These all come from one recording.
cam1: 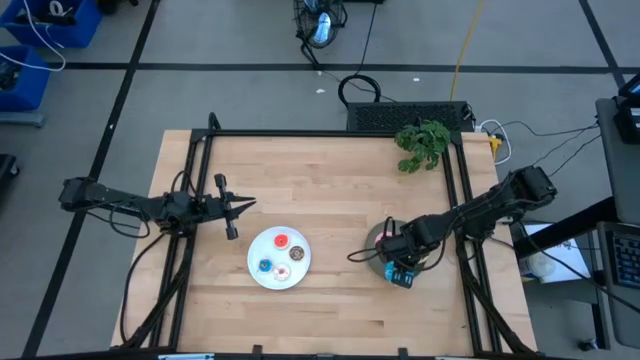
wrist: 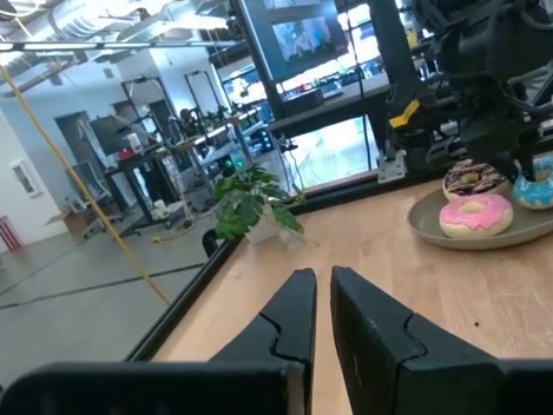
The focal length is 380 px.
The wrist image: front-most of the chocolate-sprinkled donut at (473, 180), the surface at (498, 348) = surface at (498, 348)
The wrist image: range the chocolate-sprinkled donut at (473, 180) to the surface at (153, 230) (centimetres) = 429
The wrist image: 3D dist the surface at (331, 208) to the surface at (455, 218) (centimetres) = 30
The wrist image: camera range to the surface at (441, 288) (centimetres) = 39
